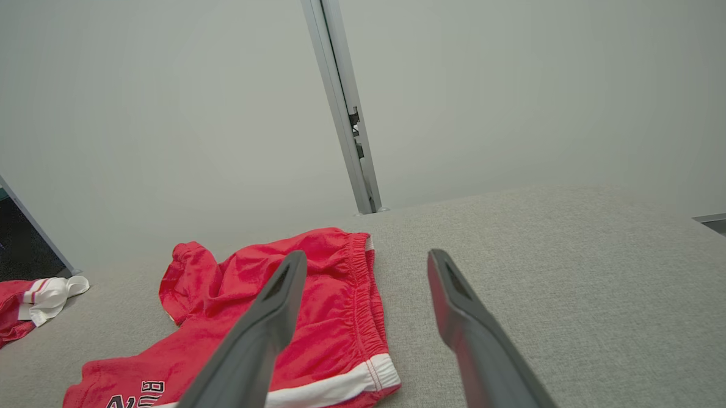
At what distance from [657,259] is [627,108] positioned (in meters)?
0.554

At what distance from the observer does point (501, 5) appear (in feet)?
1.964

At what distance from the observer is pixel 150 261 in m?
0.531

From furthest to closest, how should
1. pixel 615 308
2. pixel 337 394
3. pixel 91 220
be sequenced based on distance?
pixel 91 220 → pixel 615 308 → pixel 337 394

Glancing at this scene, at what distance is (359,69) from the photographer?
26.50 inches

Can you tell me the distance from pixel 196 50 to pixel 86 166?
46.8 cm

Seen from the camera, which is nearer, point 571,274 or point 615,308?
point 615,308

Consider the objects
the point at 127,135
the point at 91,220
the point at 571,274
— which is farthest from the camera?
the point at 91,220

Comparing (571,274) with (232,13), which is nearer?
(571,274)

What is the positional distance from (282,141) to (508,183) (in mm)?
570

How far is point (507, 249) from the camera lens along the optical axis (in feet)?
1.084

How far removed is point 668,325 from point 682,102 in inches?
28.12

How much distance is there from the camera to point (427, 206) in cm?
49.2

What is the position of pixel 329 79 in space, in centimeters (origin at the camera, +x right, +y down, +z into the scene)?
(-7.7, -28.1, 68.4)

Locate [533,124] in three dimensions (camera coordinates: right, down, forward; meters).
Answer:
(0.389, -0.182, 0.691)

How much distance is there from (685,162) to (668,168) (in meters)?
0.039

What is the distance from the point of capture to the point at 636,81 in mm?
632

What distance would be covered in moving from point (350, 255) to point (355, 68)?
0.510 meters

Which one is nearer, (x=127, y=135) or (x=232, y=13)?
(x=232, y=13)

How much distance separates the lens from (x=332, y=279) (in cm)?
29.2

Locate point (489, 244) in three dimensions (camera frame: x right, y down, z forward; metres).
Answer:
(0.144, 0.046, 0.346)

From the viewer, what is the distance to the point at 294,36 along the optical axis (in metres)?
0.647

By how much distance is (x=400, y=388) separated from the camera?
21.5cm
